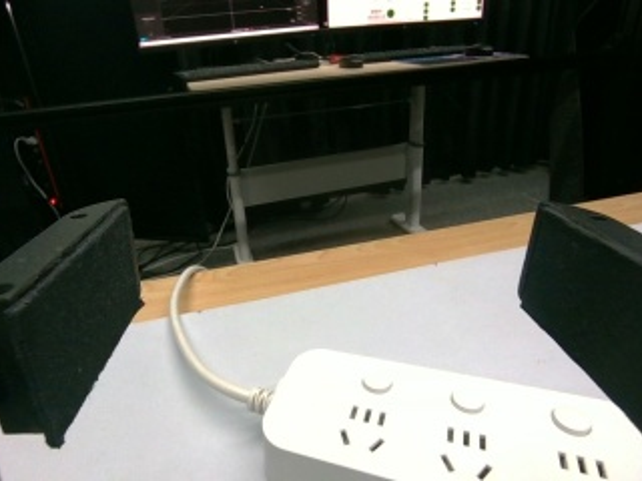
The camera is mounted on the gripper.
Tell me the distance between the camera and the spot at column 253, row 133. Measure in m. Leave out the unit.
1.95
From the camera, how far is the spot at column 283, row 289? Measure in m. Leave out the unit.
0.40
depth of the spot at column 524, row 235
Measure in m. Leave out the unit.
0.47
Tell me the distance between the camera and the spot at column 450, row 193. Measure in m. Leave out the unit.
2.32
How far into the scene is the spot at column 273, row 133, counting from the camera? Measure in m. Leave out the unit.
1.98
